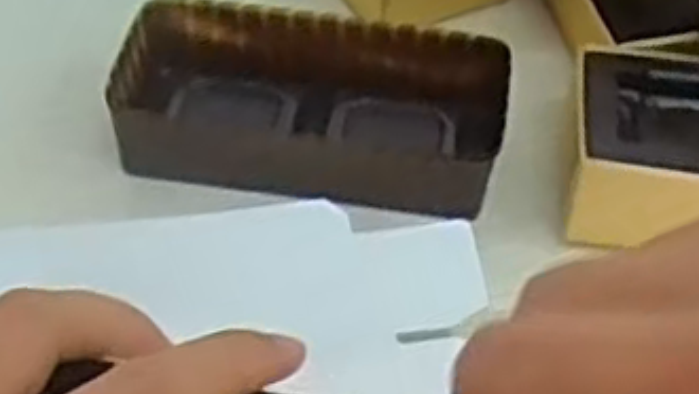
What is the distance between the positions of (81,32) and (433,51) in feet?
0.403

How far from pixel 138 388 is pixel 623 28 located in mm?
250

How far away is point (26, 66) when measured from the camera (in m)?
0.414

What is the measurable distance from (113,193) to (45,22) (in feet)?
0.291

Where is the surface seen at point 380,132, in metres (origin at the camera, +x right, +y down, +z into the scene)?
(0.009, -0.019, 0.381)

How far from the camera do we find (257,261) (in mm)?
297

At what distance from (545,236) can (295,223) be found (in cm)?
9.4

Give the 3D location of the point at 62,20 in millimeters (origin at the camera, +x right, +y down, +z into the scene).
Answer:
(-98, -61, 431)

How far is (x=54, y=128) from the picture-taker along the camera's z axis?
0.393m

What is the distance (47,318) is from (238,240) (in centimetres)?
7.9

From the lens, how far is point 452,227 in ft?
0.997

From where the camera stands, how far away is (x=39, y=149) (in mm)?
387

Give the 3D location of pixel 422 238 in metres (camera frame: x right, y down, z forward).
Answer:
(0.017, 0.010, 0.303)

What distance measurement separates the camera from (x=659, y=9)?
410 mm

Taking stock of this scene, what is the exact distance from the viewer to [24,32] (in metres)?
0.425

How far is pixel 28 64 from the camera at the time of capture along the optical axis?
0.415 metres

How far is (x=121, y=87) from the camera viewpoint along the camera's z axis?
37.2 cm
